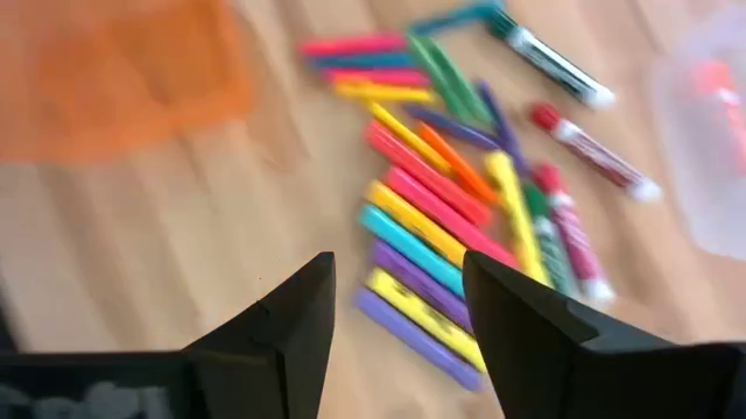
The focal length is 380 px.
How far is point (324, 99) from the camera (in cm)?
31.7
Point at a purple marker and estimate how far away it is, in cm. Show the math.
Position in the image: (385, 314)
Edge pixels: (357, 294), (481, 387)
Size in pixels = √((481 - 357)² + (387 - 294)²) = 155 px
Actual size ≈ 12.3 cm
Depth = focal length · actual size / size in pixels = 380 · 12.3 / 155 = 30.2 cm
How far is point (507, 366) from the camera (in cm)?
8.3
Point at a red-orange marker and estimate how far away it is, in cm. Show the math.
Position in the image: (474, 211)
Edge pixels: (367, 128), (488, 223)
Size in pixels = √((488 - 367)² + (223 - 128)²) = 154 px
Actual size ≈ 12.4 cm
Depth = focal length · actual size / size in pixels = 380 · 12.4 / 154 = 30.6 cm
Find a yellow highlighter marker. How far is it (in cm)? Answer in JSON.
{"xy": [398, 295], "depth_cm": 29.4}
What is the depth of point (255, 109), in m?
0.315
